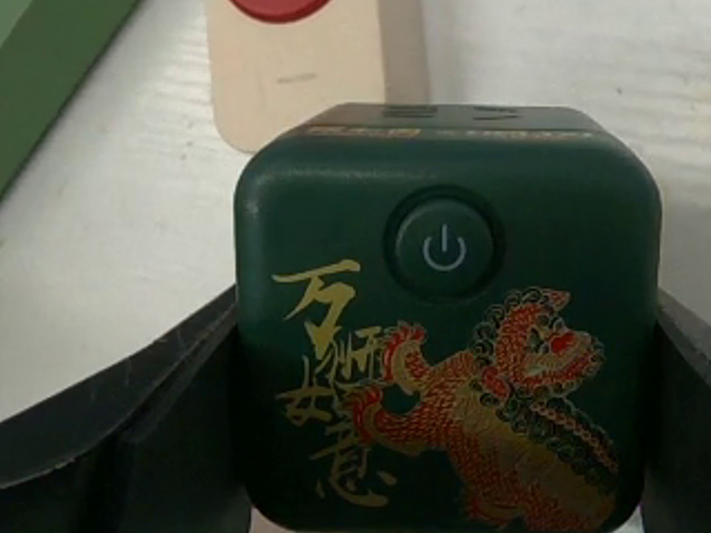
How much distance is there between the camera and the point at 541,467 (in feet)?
0.351

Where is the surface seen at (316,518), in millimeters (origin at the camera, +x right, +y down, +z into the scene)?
(-5, 32, 114)

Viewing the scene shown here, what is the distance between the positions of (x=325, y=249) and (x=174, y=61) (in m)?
0.162

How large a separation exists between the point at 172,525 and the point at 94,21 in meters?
0.214

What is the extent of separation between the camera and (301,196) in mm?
105

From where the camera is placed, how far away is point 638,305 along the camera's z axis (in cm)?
10.3

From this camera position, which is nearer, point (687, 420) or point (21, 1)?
point (687, 420)

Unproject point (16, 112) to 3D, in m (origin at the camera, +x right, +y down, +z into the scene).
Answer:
(-0.094, -0.043, 0.252)

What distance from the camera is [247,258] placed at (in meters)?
0.109

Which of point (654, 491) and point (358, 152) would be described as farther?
point (358, 152)

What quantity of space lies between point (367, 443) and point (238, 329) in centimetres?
2.2

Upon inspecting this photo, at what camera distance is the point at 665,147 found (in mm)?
197

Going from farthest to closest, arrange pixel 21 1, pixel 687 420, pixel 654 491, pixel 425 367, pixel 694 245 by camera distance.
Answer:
pixel 21 1 > pixel 694 245 > pixel 425 367 > pixel 687 420 > pixel 654 491

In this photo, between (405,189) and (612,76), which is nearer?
(405,189)

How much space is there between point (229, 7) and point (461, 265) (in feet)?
0.428

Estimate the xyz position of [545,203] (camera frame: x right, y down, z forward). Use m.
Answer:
(0.022, -0.007, 0.101)

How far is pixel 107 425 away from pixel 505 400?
0.150ft

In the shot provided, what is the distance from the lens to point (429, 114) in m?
0.129

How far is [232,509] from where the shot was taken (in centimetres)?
7.1

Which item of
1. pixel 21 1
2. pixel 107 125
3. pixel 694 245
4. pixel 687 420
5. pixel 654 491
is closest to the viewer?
pixel 654 491

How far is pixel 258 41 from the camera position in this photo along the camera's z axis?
0.679ft

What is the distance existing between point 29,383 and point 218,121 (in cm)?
11.3

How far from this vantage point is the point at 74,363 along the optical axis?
269 mm
